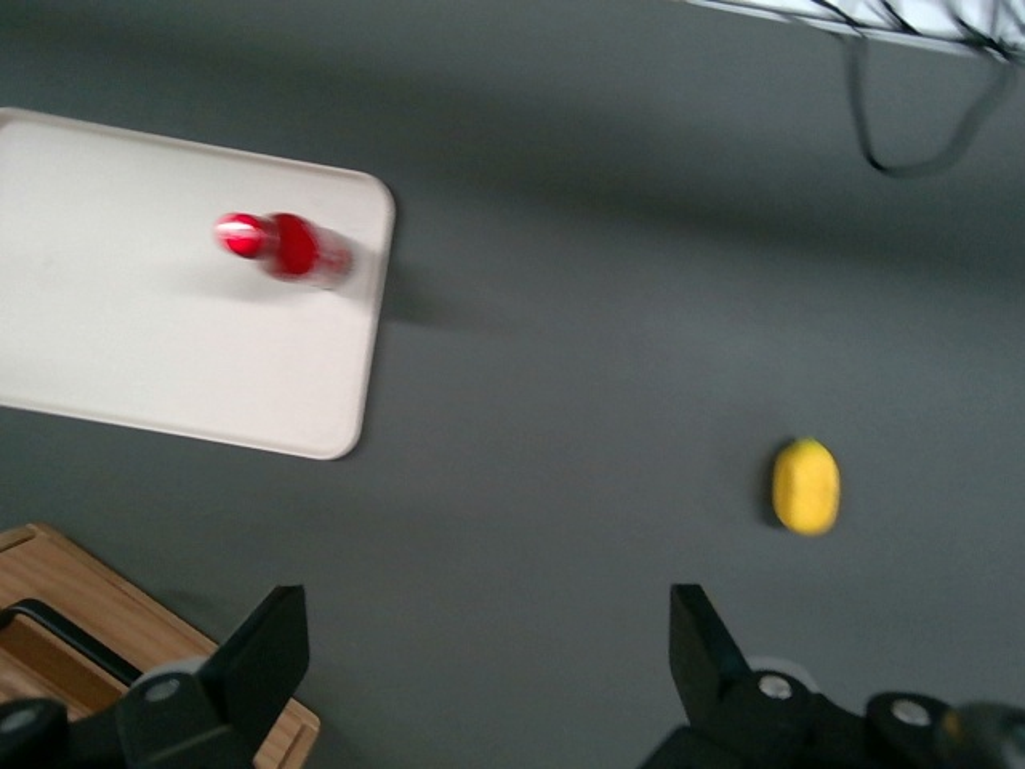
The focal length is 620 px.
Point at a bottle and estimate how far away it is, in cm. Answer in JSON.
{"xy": [297, 249], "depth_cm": 44.0}
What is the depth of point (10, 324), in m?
0.566
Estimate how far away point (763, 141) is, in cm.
56.9
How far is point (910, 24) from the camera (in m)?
0.561
